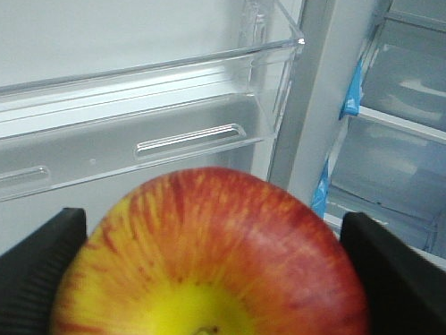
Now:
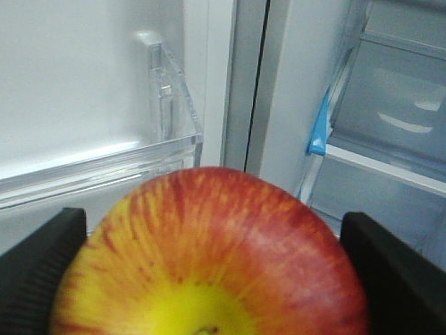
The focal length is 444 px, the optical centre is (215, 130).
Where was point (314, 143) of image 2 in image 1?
[348, 105]
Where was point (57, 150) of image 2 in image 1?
[167, 71]
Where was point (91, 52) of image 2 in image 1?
out of view
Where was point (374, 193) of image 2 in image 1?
[391, 168]
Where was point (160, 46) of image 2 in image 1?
out of view
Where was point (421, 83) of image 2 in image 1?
[437, 59]
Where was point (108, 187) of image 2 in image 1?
[206, 103]
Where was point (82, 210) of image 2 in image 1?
on the gripper
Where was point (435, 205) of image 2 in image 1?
out of view
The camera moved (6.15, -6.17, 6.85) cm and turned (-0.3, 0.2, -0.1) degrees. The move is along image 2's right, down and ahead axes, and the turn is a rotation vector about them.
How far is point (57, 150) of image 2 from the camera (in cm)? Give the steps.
In image 1: (167, 71)
Lens distortion: small
Without the rotation = (167, 71) rotated by (0.3, -0.2, 0.1) degrees = (166, 69)
Shift in x = 166 − 57 = 109 px
Pixels from centre = 166 − 215 = -49 px
Depth = (focal length × move right − pixels from centre × move ahead) ÷ shift = (444 × 6.15 − (-49) × 6.85) ÷ 109 = (2730.6 − (-335.65)) ÷ 109 = 3066.25 ÷ 109 = 28.1 cm
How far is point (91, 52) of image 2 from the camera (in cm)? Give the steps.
In image 1: out of view, so can't triangulate
Depth ≈ 25.8 cm
